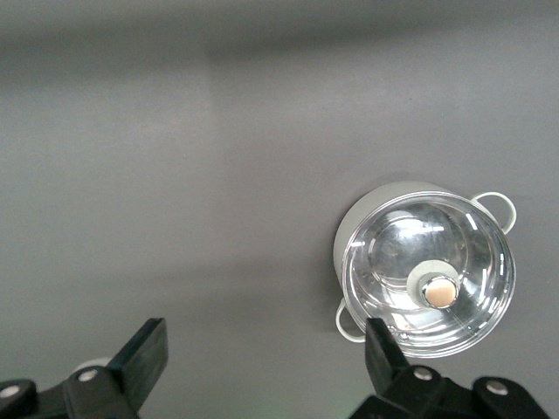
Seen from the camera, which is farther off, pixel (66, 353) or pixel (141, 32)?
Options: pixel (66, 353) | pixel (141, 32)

pixel (66, 353)

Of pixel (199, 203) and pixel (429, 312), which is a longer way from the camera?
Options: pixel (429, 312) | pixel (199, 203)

pixel (199, 203)

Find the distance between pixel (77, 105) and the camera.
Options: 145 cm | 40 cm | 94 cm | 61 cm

61 cm

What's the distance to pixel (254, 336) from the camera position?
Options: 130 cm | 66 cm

66 cm

